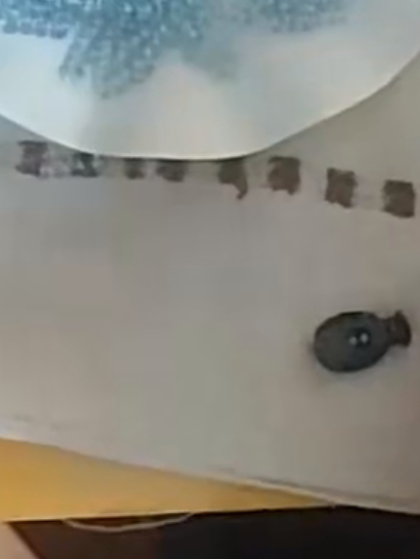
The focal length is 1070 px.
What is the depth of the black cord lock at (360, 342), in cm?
31.7
